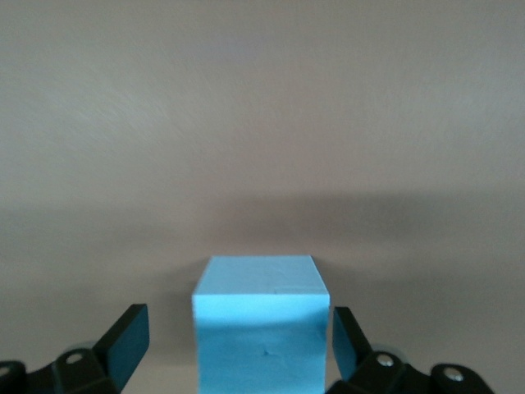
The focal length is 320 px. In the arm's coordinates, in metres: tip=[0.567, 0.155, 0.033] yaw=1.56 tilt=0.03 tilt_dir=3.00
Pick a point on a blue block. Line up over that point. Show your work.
Blue block: at (261, 307)
Where the gripper would land: (243, 313)
Offset right in the image ≈ 0.009 m
Offset up in the image ≈ 0.011 m
Image right, in the arm's axes = (cos(yaw), sin(yaw)) = (cos(1.56), sin(1.56)) = (0.011, 1.000)
Image up, in the arm's axes = (-sin(yaw), cos(yaw)) = (-1.000, 0.011)
Move = offset right * image right + offset up * image up = 0.009 * (0.011, 1.000) + 0.011 * (-1.000, 0.011) = (-0.011, 0.009) m
New position = tip + move = (0.567, 0.155) + (-0.011, 0.009) = (0.556, 0.164) m
Distance to move = sqrt((-0.011)^2 + 0.009^2) = 0.014 m
Already lined up (within 0.02 m)? 0.014 < 0.02, so yes
